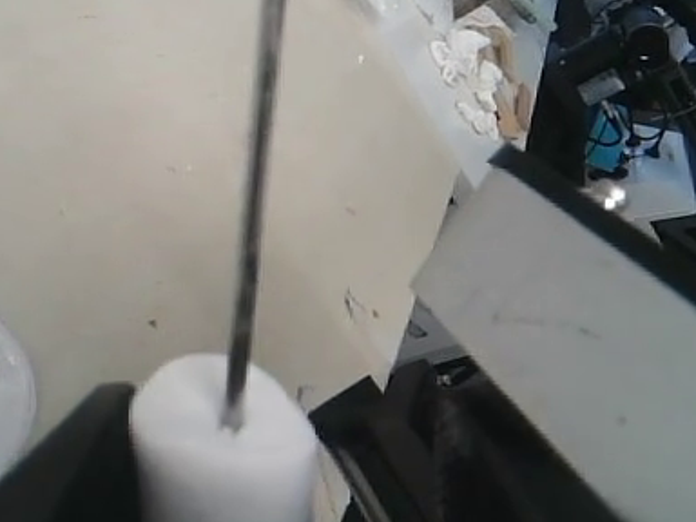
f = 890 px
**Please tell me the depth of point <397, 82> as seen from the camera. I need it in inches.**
32.4 inches

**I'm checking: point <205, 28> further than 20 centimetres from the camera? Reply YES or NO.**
YES

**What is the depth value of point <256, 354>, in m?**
0.469 metres

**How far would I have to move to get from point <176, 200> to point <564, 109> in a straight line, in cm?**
109.2 centimetres

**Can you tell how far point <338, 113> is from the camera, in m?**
0.684 metres

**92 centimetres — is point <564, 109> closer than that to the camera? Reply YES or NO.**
NO

